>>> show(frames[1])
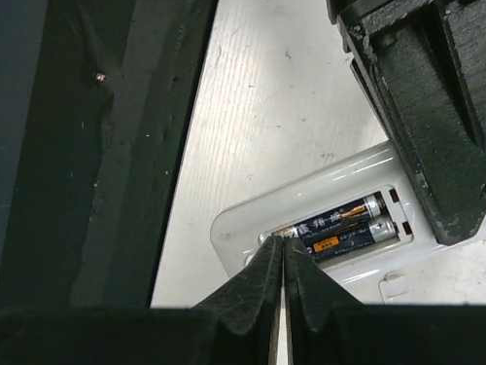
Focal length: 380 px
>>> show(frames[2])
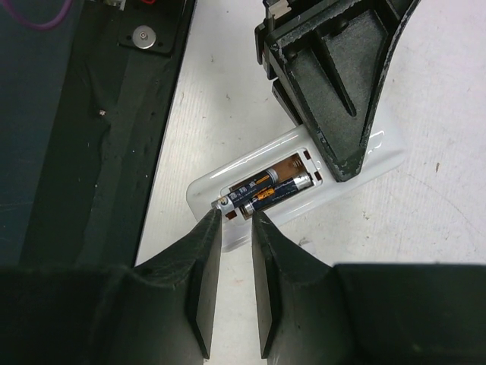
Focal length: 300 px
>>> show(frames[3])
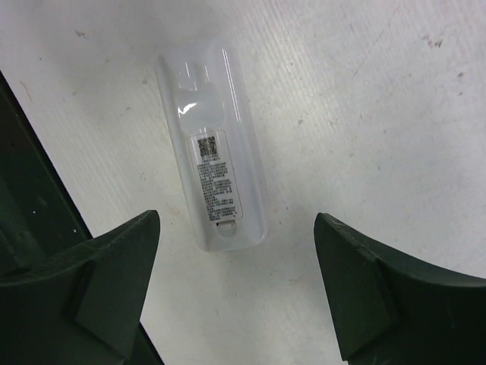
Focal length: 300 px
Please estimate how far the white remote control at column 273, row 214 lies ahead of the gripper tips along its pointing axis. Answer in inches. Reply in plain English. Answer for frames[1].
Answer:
Only counting the approach direction, the white remote control at column 273, row 214 is forward of the fingertip plane by 0.3 in.
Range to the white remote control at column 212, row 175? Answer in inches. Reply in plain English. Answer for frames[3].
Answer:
The camera sees the white remote control at column 212, row 175 at a depth of 7.2 in.
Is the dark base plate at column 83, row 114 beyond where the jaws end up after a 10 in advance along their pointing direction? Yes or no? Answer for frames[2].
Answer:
no
